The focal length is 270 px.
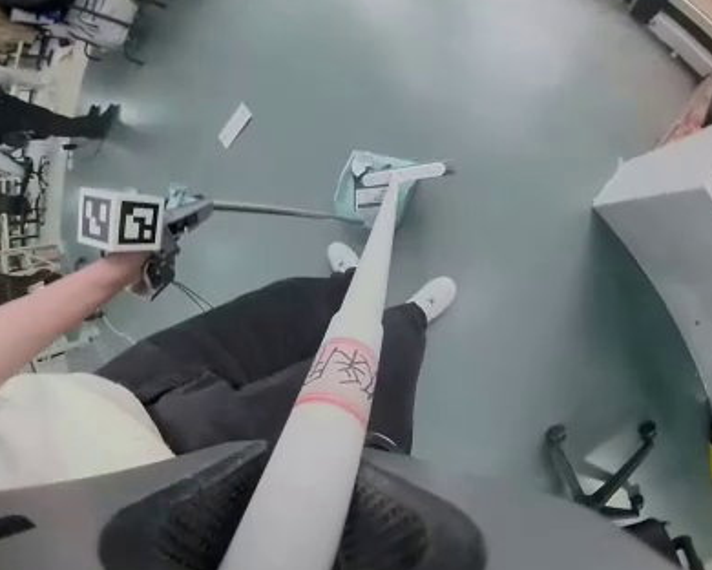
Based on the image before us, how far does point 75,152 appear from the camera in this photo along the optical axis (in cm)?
177.8

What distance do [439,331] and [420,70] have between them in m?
0.907

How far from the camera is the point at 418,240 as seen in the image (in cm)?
96.4

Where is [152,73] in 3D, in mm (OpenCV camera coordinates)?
(-1217, -1419, 1236)

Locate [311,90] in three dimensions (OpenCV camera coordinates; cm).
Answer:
(-14.4, -77.6, 97.4)

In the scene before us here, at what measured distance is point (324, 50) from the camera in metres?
0.921

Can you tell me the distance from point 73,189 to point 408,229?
3.322 metres

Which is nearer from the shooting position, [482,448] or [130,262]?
[130,262]

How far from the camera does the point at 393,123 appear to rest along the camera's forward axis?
0.911m

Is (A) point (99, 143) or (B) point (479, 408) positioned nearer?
(B) point (479, 408)

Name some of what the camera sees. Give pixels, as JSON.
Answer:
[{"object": "broom handle", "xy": [345, 348]}]

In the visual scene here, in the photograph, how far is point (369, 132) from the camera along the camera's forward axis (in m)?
0.944

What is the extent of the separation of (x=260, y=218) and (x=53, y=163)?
17.293 ft

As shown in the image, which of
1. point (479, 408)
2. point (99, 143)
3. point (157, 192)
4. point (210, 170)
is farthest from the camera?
point (99, 143)

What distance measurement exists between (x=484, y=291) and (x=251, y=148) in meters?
1.100

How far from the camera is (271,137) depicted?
1.070 m

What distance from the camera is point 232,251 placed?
49.14 inches

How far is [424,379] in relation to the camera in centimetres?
103.6
